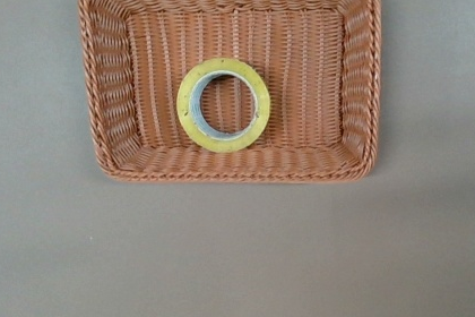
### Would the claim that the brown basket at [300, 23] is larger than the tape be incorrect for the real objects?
No.

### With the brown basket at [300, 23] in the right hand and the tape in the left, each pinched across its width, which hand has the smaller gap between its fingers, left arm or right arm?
Left arm.

